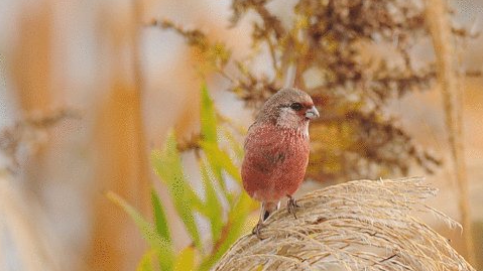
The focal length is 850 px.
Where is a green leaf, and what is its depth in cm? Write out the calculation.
Location: (178, 186)
Edge pixels: (167, 136), (201, 249)
Size in the image = √((201 - 167)² + (249 - 136)²) = 118 px
Physical size ≈ 5.9 cm
Distance = focal length · physical size / size in the image = 850 · 5.9 / 118 = 42.5 cm
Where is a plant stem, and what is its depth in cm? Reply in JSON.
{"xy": [447, 85], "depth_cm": 45.6}
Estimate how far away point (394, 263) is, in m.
0.383
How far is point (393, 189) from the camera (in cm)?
38.7
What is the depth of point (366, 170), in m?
0.497
